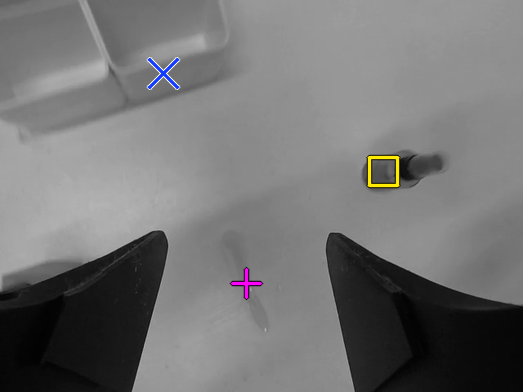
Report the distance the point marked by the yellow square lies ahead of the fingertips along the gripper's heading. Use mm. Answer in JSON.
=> {"value_mm": 141}
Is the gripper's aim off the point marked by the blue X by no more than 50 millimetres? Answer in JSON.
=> {"value": false}
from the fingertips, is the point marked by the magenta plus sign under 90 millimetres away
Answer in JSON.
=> {"value": false}
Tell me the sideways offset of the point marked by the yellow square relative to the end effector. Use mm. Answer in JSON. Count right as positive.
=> {"right_mm": 129}
